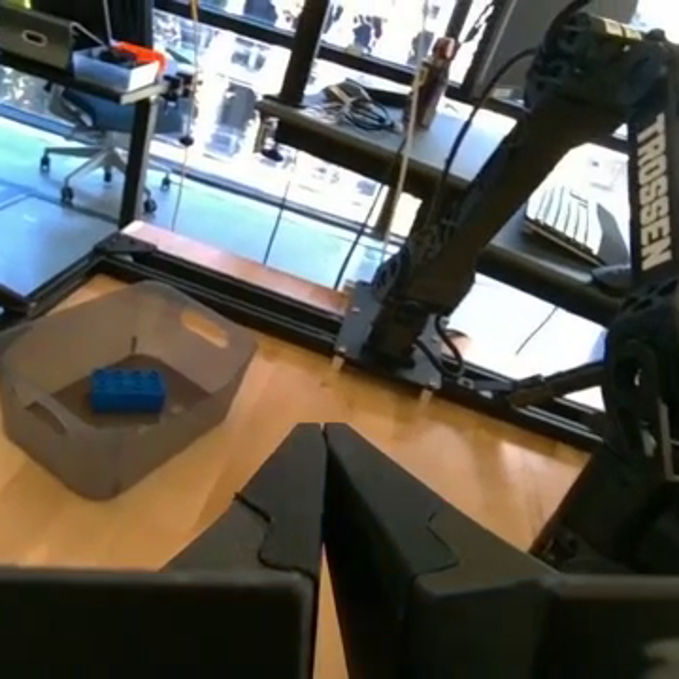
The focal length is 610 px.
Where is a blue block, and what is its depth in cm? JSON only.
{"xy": [129, 389], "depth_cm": 55.9}
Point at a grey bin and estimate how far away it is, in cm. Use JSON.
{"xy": [140, 329], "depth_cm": 63.8}
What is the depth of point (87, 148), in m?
3.413
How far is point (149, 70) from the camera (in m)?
2.116
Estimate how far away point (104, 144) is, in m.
3.362
